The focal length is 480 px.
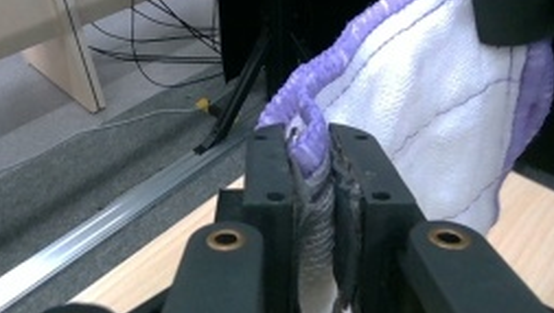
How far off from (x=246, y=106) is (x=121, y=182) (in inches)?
19.78

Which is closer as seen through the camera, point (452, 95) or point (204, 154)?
point (452, 95)

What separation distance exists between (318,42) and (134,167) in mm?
688

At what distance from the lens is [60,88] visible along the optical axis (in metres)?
1.80

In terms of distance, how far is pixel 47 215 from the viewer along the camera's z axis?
1337 mm

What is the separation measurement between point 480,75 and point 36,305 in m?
1.24

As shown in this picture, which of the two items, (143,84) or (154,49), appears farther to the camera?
(154,49)

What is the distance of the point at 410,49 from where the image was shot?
0.395 ft

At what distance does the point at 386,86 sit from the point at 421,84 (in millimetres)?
11

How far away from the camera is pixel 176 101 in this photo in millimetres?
1714

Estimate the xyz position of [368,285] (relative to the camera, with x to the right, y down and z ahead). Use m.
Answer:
(0.014, 0.020, 0.075)

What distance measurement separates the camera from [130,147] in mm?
1543

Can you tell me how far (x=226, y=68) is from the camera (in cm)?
154.2

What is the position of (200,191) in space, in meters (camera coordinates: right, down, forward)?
(-0.223, 0.100, 1.393)

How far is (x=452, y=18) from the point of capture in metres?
0.12

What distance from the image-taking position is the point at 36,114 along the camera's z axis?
1.68 m

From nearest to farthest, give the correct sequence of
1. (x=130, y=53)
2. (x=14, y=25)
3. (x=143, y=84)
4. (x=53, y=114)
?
(x=14, y=25) → (x=53, y=114) → (x=143, y=84) → (x=130, y=53)

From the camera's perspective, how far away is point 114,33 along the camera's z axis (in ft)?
6.84

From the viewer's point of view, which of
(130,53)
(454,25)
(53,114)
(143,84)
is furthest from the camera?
(130,53)

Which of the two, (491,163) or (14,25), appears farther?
(14,25)

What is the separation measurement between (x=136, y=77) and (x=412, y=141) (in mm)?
1834

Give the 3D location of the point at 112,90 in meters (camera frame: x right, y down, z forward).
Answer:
(-0.621, -0.250, 1.778)

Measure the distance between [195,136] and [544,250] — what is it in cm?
124.4
